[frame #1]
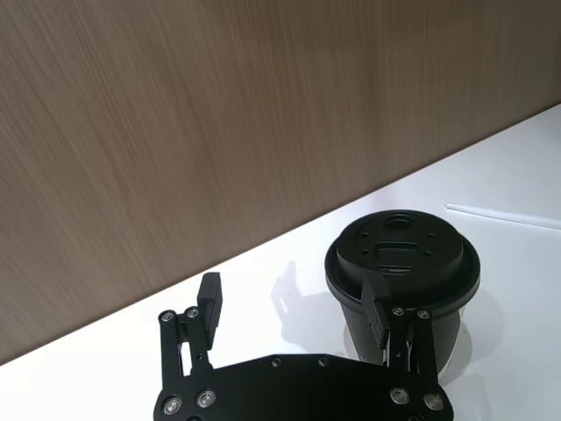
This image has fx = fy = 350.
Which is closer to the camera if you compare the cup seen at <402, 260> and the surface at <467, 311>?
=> The cup seen at <402, 260>.
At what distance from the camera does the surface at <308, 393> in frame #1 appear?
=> About 4.2 in.
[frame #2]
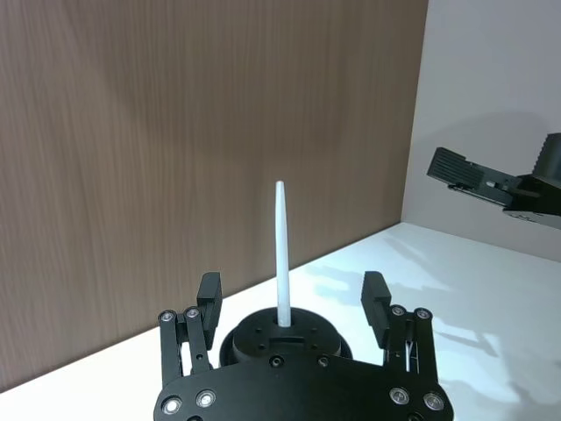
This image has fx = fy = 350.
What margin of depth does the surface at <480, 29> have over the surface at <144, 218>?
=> About 10.4 in.
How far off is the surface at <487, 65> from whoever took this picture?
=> About 25.0 in.
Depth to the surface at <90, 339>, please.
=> About 13.7 in.
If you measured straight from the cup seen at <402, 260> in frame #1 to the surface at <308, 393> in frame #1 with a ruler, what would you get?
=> About 4.0 in.
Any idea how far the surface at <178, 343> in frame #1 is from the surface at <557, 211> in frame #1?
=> About 16.0 in.
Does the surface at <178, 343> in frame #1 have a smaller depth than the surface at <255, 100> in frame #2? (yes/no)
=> Yes.
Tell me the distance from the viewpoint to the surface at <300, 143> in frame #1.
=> About 15.5 in.
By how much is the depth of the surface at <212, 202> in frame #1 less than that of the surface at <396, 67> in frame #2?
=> 11.1 in.
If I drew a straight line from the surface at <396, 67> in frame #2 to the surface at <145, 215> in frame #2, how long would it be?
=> About 21.4 in.
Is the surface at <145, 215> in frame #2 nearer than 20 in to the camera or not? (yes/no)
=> Yes.
